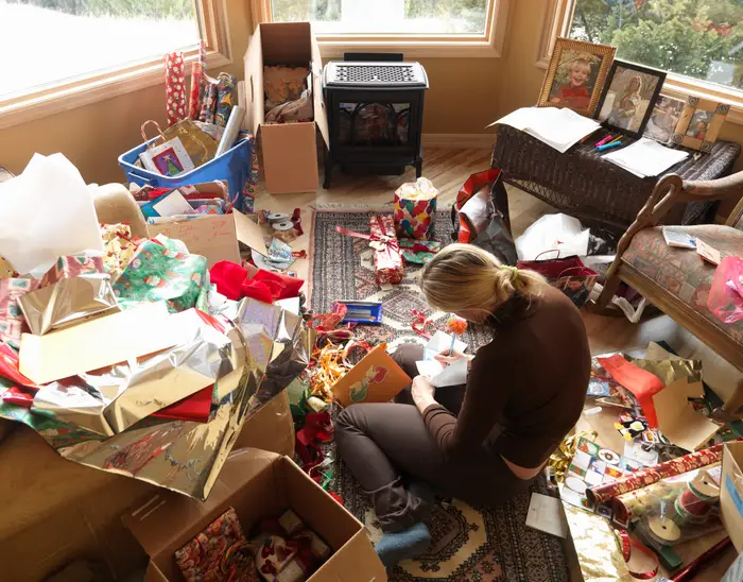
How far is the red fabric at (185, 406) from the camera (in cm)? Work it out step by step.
Edges: (151, 415), (213, 385)
Physical size ≈ 13.8 cm
Size in the image = √((213 - 151)² + (415 - 385)²) = 69 px
Focal length ≈ 570 px
Depth = focal length · physical size / size in the image = 570 · 13.8 / 69 = 114.0 cm
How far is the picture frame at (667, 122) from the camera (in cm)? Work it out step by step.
Edges: (672, 96), (656, 140)
Physical size ≈ 21.3 cm
Size in the image = √((672 - 656)² + (140 - 96)²) = 47 px
Depth = focal length · physical size / size in the image = 570 · 21.3 / 47 = 258.3 cm
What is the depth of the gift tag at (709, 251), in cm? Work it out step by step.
Edges: (695, 242), (721, 259)
Physical size ≈ 10.5 cm
Size in the image = √((721 - 695)² + (259 - 242)²) = 31 px
Depth = focal length · physical size / size in the image = 570 · 10.5 / 31 = 193.1 cm
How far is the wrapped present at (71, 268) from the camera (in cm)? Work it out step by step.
Edges: (36, 287), (105, 270)
Physical size ≈ 16.3 cm
Size in the image = √((105 - 36)² + (287 - 270)²) = 71 px
Depth = focal length · physical size / size in the image = 570 · 16.3 / 71 = 130.9 cm
